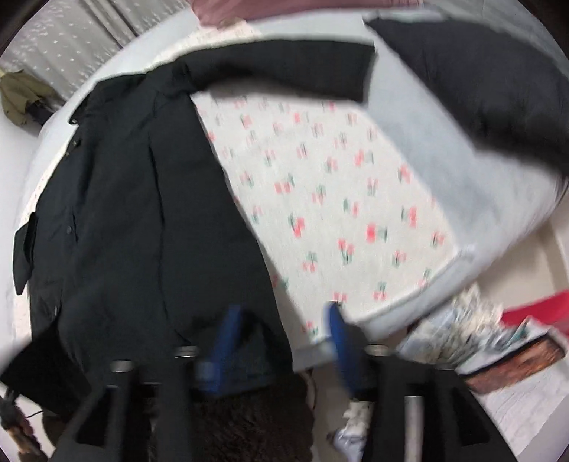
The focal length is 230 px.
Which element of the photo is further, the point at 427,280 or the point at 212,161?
the point at 212,161

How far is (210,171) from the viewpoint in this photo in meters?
0.242

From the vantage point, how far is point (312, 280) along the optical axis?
18.8 centimetres

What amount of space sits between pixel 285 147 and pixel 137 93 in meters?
0.381

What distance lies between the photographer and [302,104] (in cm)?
26.1

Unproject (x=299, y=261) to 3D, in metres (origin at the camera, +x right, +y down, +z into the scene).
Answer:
(0.013, 0.026, 0.196)

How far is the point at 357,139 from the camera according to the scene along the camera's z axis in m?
0.228

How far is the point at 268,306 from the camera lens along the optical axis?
166 millimetres

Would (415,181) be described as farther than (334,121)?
No

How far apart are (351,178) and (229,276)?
146 millimetres

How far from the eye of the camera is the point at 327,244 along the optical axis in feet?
0.643

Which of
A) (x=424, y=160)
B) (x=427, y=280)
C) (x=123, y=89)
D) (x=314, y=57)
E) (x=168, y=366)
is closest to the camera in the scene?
(x=168, y=366)

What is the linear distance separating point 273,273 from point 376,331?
102mm

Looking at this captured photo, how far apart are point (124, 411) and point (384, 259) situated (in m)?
0.199

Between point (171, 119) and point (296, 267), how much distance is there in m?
0.288

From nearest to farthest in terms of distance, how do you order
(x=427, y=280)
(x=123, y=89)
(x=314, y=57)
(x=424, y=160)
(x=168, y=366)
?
(x=168, y=366) → (x=427, y=280) → (x=424, y=160) → (x=314, y=57) → (x=123, y=89)

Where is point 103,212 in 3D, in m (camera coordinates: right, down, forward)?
(-0.278, -0.033, 0.269)

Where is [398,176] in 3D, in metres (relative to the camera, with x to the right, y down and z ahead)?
(0.114, -0.056, 0.205)

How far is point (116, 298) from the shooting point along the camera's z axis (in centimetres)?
20.9

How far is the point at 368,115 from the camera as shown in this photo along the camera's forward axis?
23.7cm

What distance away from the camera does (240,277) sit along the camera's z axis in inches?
7.15

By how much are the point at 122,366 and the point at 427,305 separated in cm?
21.7

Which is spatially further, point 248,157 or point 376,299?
point 248,157
